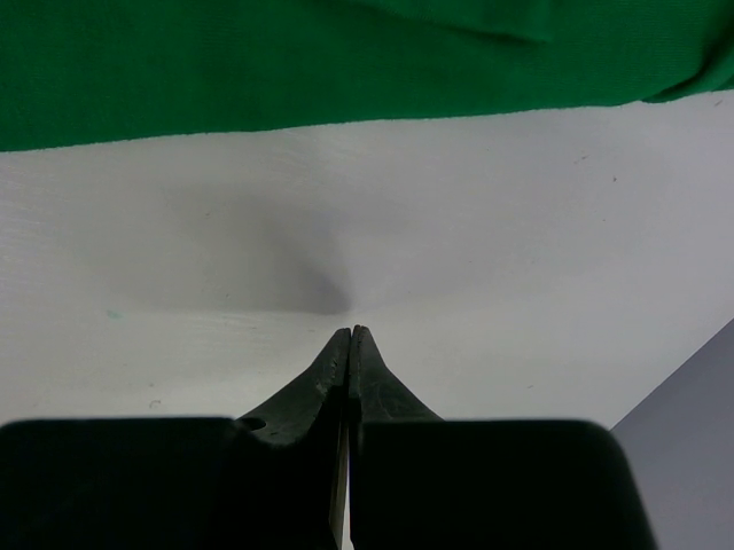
1. how far pixel <143, 370> from pixel <106, 197>
Answer in millimetres. Reply in plain English.
Pixel <143, 370> and pixel <106, 197> are 65 mm apart.
2. which is deeper pixel <412, 150> or pixel <289, 32>
Reply in plain English.
Between pixel <412, 150> and pixel <289, 32>, the more distant from the lens is pixel <412, 150>.
3. Camera-to-pixel <223, 84> range? Answer in millimetres. Reply in plain English.
From where the picture was taken, pixel <223, 84> is about 95 mm away.
4. What's the distance to pixel <143, 370> from the camera position? Answer in millimetres. Reply in plain English.
The distance from the camera to pixel <143, 370> is 148 mm.
5. What's the spatial distance between pixel <412, 150> and pixel <561, 57>? Answer in millimetres. Reply in plain English.
The distance of pixel <412, 150> from pixel <561, 57> is about 42 mm.
6. If you measured straight from pixel <289, 32> to pixel <223, 84> with a ruler, what would you get? Answer in millimetres. Reply in plain English.
The straight-line distance between pixel <289, 32> and pixel <223, 84> is 18 mm.
7. camera to pixel <673, 376> distance pls
Answer in millimetres. Reply in plain English.
The photo places pixel <673, 376> at a depth of 314 mm.
8. From this vantage point, how far off is pixel <561, 57>? Answer in millimetres. Reply in plain English.
The estimated depth of pixel <561, 57> from the camera is 105 mm.
